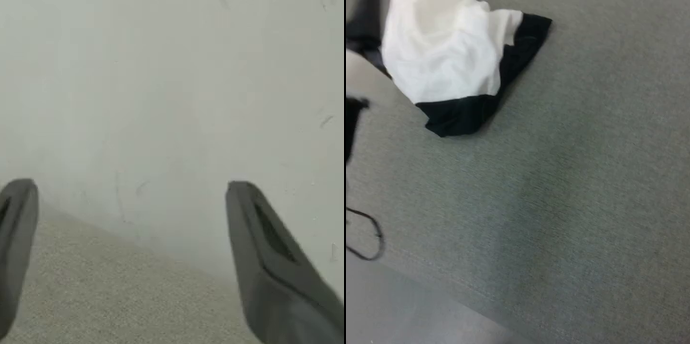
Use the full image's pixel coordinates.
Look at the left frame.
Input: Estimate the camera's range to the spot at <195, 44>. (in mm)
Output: 495
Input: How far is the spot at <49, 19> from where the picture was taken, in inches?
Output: 23.4
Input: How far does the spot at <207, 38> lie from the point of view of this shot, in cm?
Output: 48.7
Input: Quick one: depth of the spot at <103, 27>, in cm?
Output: 55.3
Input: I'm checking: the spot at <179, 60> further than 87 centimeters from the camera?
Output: No.
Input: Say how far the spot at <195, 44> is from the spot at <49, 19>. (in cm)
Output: 21.1
